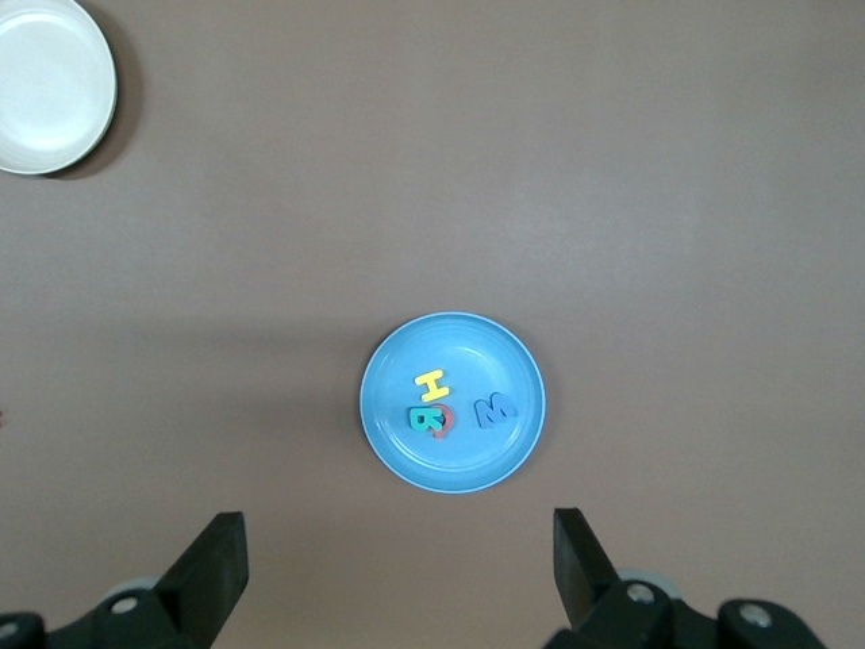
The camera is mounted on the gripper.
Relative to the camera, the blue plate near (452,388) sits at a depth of 57 centimeters.
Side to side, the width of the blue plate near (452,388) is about 20 centimeters.
